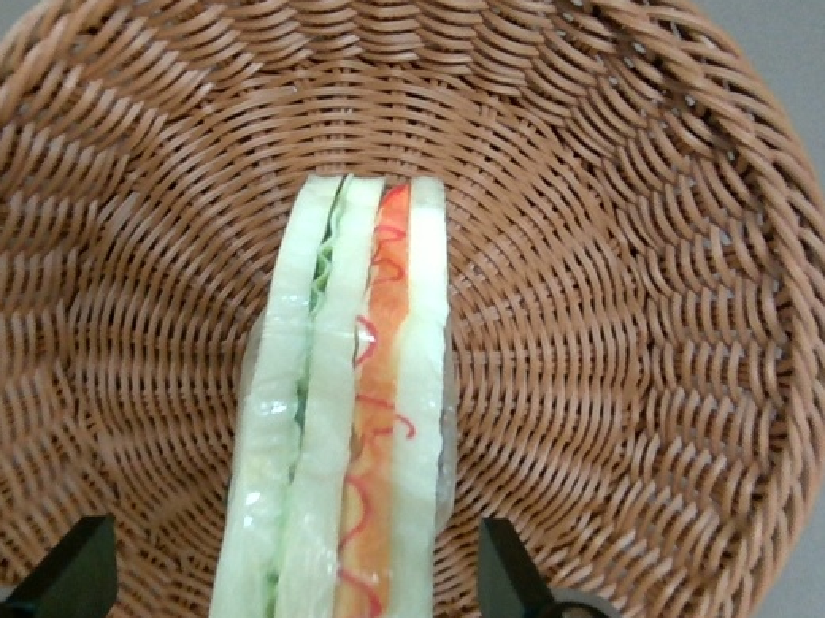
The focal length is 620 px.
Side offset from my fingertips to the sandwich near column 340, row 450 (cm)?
right: 1.0 centimeters
